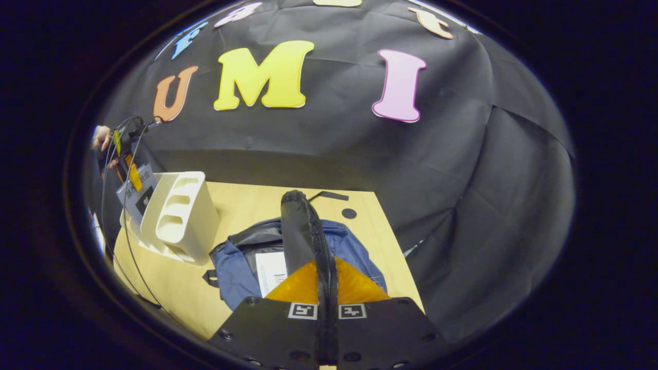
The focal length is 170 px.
Q: the spot at (322, 113) further from lens than the spot at (436, 283)
A: no
Q: In this picture, how far from the camera is the spot at (259, 146)?
A: about 546 millimetres
Q: depth of the spot at (213, 192)
A: about 620 millimetres
Q: Depth estimate for the spot at (436, 110), please.
A: about 410 millimetres
Q: What's the length of the vector from the spot at (436, 110) to the spot at (259, 146)?
A: about 643 millimetres
Q: Which has more distance from the camera: the spot at (401, 216) or the spot at (189, 177)?
A: the spot at (401, 216)
